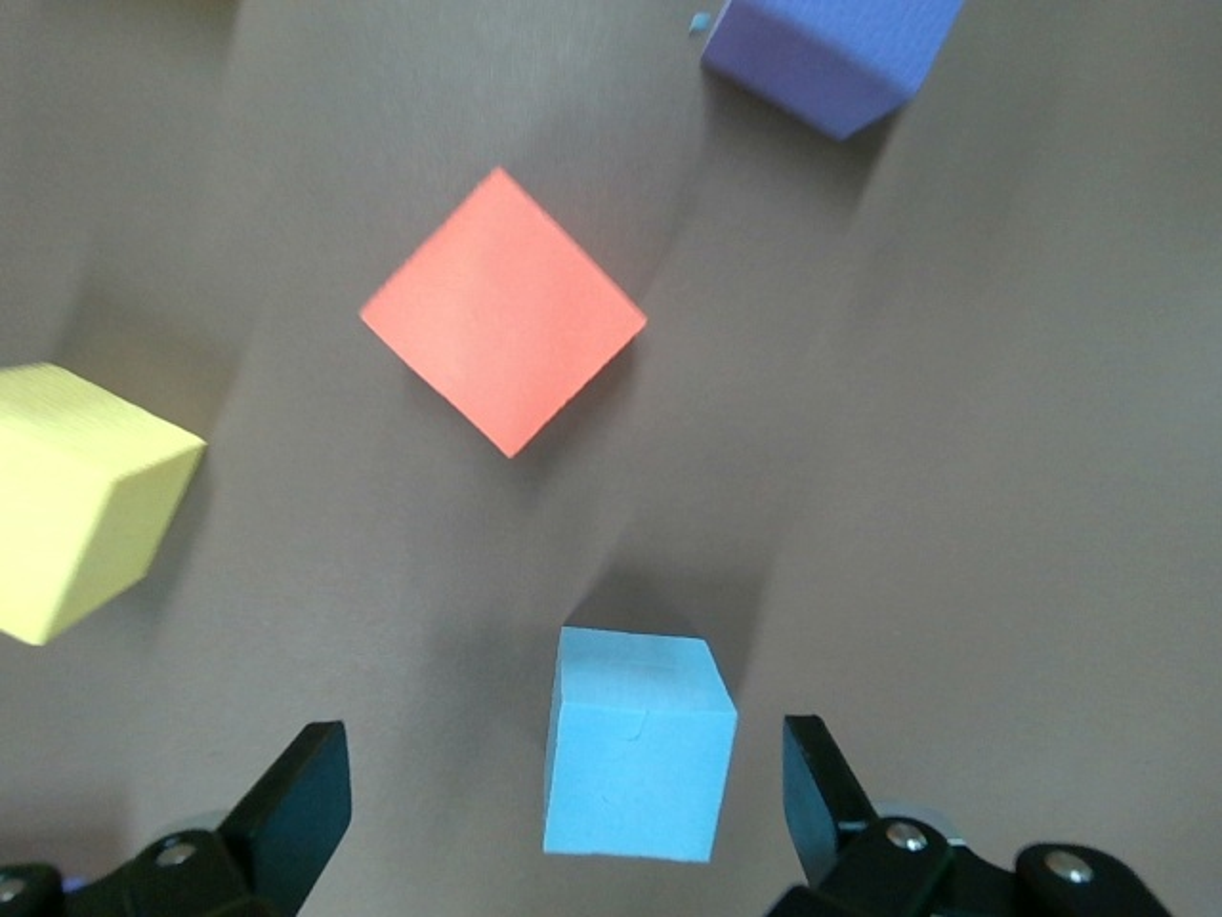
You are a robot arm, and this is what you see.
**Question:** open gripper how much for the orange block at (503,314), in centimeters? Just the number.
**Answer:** 5.9

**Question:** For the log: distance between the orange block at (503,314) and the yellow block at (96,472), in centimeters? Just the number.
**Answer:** 13.2

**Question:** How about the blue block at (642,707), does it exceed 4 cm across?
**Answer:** Yes.

